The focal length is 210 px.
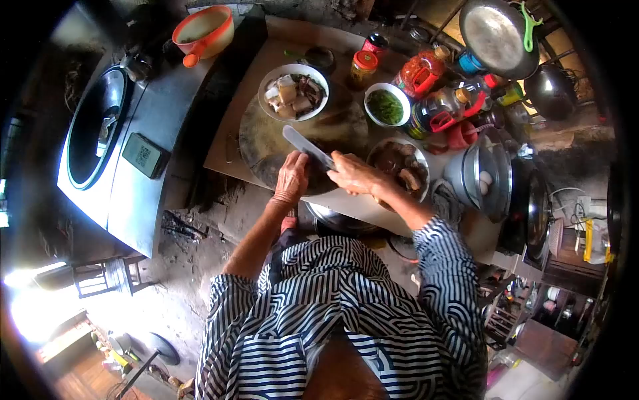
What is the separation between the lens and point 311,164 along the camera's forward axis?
1.585ft

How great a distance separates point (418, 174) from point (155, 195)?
70.4 cm

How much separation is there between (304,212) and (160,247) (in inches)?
44.70

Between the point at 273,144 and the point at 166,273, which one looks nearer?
the point at 273,144

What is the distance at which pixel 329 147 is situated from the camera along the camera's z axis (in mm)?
498

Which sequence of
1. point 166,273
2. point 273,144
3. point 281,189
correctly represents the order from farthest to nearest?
point 166,273 > point 273,144 > point 281,189

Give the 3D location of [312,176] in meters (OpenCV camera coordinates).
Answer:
(0.002, -0.070, 0.483)

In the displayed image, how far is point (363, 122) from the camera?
488 mm

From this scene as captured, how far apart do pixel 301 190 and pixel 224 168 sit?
0.251m

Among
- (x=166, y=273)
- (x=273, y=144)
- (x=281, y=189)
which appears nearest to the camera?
(x=281, y=189)

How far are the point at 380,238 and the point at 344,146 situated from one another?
2.274 feet

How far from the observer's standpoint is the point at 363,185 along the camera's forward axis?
0.334 meters

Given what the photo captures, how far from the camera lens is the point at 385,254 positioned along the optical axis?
125.8 cm

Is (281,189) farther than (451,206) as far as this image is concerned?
No

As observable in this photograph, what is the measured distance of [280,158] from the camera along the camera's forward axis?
0.484 m

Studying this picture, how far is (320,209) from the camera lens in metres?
0.901

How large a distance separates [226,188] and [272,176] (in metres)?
0.766

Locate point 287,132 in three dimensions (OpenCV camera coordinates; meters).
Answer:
(-0.053, -0.162, 0.429)

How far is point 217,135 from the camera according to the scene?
20.54 inches

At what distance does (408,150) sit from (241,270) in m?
0.513

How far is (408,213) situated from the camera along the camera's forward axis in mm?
307

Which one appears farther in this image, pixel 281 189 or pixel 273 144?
pixel 273 144

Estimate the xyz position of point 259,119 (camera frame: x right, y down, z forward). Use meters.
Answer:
(-0.132, -0.221, 0.478)
